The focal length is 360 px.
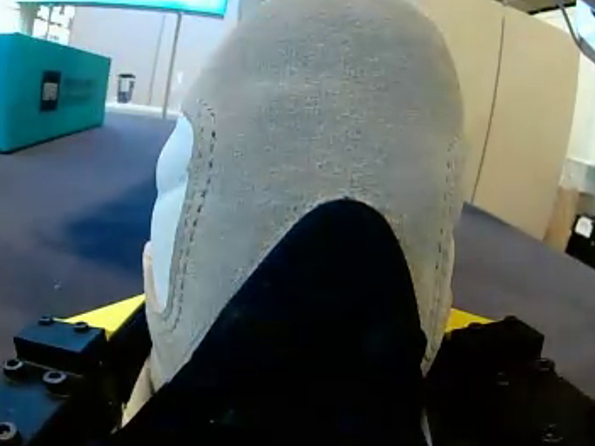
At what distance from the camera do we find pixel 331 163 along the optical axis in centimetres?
6.8

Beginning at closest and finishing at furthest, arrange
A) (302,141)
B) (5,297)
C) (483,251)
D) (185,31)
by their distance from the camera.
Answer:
1. (302,141)
2. (5,297)
3. (483,251)
4. (185,31)

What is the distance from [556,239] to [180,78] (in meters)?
3.012

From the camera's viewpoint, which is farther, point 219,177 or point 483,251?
point 483,251

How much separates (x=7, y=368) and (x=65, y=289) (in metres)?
0.097

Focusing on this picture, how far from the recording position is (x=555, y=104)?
211.5 cm

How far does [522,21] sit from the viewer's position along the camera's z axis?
1.907 meters

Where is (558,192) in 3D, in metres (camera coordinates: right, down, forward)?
(2.135, -0.153, 2.364)

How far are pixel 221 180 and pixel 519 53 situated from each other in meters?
2.759

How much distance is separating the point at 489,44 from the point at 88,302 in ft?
8.587

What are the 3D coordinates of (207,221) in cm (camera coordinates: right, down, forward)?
(-1.8, 0.0, 7.0)

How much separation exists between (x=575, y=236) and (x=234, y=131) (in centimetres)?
274.7

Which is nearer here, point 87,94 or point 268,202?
point 268,202

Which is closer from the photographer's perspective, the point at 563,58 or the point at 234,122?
the point at 234,122

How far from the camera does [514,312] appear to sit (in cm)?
19.8

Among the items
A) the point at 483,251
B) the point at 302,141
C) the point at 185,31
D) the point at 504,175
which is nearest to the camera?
the point at 302,141

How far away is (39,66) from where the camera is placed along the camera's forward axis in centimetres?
33.2

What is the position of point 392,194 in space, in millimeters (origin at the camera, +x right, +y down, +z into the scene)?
(19, -5, 70)

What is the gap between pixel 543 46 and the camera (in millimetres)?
1962

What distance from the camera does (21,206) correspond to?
206 millimetres

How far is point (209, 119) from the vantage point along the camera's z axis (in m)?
0.068

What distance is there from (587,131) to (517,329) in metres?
3.129

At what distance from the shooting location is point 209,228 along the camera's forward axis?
7.0 cm
